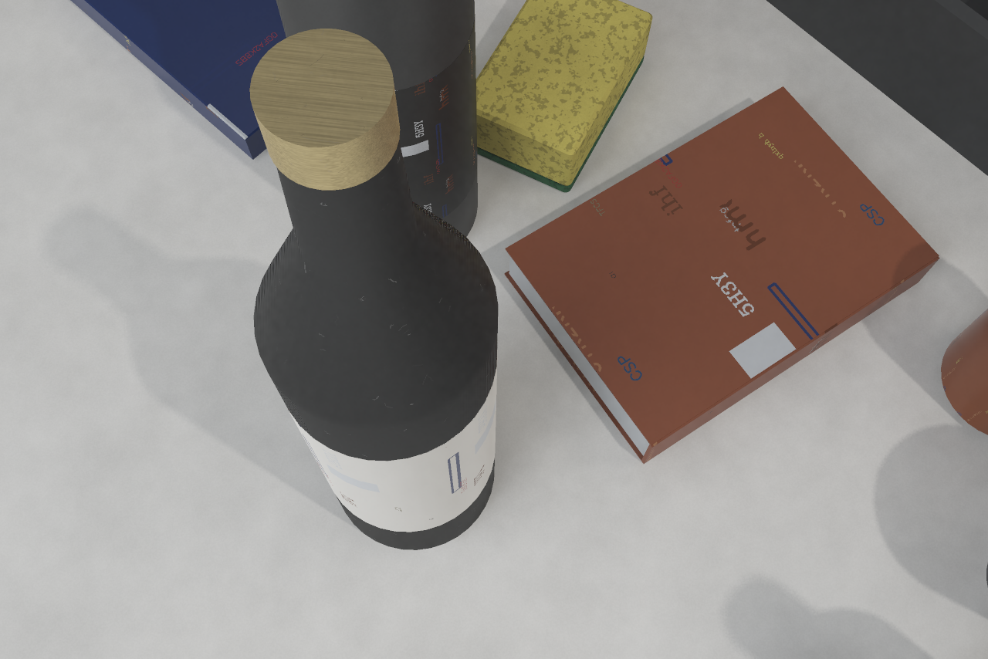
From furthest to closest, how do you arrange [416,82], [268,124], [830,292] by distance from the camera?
[830,292] > [416,82] > [268,124]

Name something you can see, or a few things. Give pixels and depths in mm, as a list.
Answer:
- sponge [557, 85]: 533 mm

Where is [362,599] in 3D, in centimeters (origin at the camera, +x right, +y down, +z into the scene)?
(-6.0, 12.2, 47.0)

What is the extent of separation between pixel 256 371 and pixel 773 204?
0.888 ft

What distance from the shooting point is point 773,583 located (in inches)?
18.64

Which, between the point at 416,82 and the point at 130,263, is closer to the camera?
the point at 416,82

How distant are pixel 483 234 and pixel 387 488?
8.02 inches

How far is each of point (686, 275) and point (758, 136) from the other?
9.0 cm

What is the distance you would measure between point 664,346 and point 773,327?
53mm

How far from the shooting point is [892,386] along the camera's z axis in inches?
20.13

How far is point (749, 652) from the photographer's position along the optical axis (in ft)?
1.515

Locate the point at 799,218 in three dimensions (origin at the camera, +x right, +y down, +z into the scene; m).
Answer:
(0.152, -0.055, 0.515)

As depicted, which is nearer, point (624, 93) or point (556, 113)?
point (556, 113)

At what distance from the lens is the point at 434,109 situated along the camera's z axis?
41.9 cm

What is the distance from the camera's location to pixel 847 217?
0.516m

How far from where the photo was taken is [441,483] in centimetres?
38.4

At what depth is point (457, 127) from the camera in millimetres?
445

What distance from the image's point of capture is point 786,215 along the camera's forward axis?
0.516 metres
